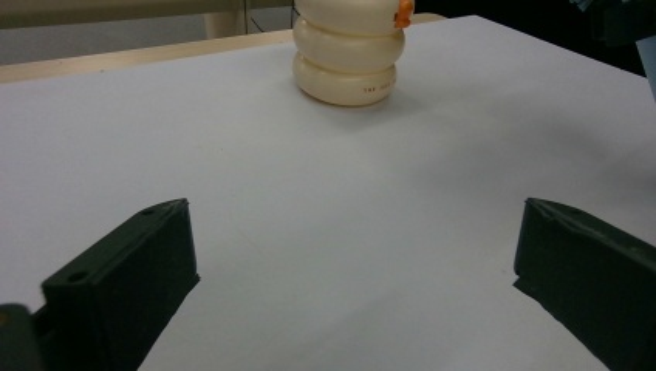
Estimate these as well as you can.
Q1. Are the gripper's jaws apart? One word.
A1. Yes

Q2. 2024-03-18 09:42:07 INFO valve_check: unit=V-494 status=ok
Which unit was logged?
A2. The logged unit is V-494.

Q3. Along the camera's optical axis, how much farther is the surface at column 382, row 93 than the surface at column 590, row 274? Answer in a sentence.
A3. The surface at column 382, row 93 sits 9.8 inches further back.

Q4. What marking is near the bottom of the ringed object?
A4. It has a small line of dark printed text.

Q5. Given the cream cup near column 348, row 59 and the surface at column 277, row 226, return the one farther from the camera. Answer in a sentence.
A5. It would be the cream cup near column 348, row 59.

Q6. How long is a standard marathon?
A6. About 42.2 kilometres

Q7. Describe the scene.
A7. Two dark gripper jaws are held apart over a mostly empty white surface. A glossy cream object shaped like stacked rings stands toward the back, with a small orange detail on its side. Behind it are a light wooden edge and a pale beam.

